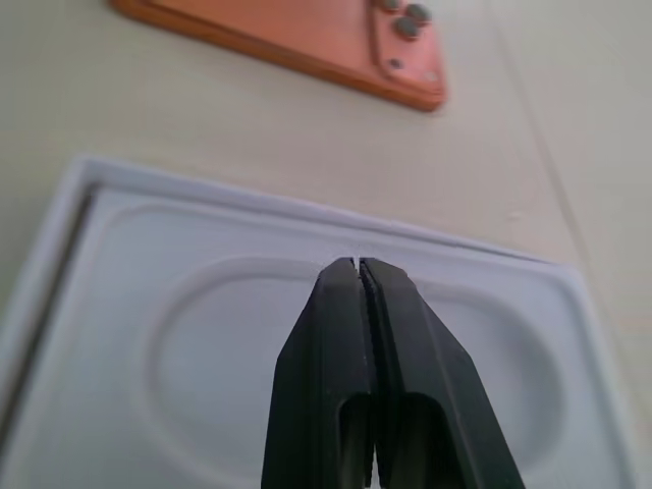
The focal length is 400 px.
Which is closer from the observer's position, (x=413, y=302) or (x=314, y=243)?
(x=413, y=302)

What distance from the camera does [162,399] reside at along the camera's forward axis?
10.6 cm

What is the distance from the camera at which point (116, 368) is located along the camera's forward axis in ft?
0.34

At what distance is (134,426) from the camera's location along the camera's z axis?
0.10 meters

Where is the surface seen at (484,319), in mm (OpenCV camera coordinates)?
(65, 30, 159)

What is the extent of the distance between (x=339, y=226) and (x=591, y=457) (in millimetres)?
132

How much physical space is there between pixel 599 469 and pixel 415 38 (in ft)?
0.72

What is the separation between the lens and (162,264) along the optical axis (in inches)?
4.71

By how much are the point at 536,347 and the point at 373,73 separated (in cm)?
14.9

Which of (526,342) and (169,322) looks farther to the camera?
(526,342)

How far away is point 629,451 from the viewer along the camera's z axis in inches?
6.35

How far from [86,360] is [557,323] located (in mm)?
184

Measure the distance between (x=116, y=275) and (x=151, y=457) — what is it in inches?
1.94

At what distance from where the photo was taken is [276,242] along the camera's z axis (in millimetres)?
139

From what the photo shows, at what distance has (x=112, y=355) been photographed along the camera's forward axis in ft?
0.35

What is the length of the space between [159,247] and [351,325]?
3.04 inches

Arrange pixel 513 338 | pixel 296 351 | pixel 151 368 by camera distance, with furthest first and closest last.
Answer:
pixel 513 338, pixel 151 368, pixel 296 351

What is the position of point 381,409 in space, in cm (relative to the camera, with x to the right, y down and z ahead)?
(0.9, 2.5, 6.0)

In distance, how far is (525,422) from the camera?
150 millimetres

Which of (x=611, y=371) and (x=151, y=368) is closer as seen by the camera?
(x=151, y=368)

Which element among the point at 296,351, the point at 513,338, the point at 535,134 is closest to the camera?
the point at 296,351

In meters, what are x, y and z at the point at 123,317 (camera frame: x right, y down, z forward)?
(-0.054, 0.020, 0.110)

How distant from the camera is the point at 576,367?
0.17 m
